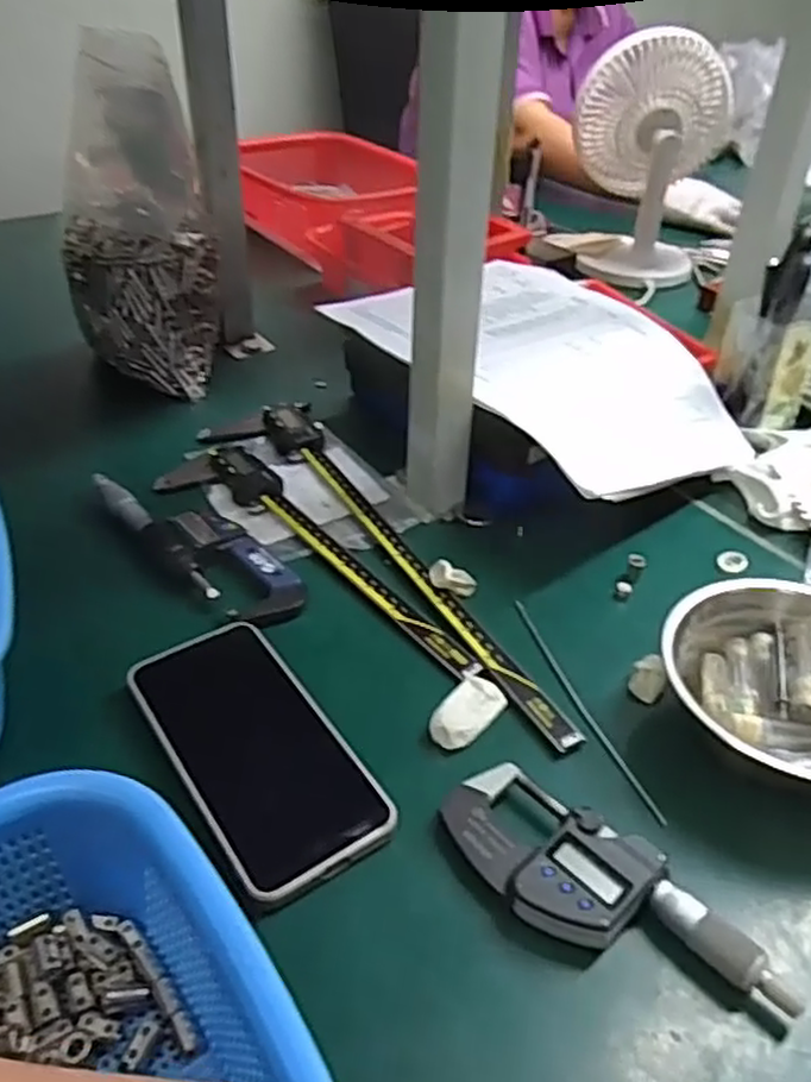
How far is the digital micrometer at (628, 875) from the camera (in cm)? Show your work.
Endpoints: (444, 799), (803, 1008)
Actual span ≈ 17.1 cm
Span in the image = √((803 - 444)² + (1008 - 799)²) = 415 px
Focal length ≈ 840 px
Distance from the camera = focal length × actual span / span in the image = 840 × 17.1 / 415 = 34.6 cm
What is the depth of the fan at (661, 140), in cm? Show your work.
Endpoints: (676, 26), (606, 280)
Actual span ≈ 29.0 cm
Span in the image = √((676 - 606)² + (280 - 26)²) = 263 px
Distance from the camera = focal length × actual span / span in the image = 840 × 29.0 / 263 = 92.6 cm
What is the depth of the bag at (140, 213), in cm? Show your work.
Endpoints: (128, 30), (145, 383)
Actual span ≈ 28.0 cm
Span in the image = √((145 - 128)² + (383 - 30)²) = 353 px
Distance from the camera = focal length × actual span / span in the image = 840 × 28.0 / 353 = 66.6 cm
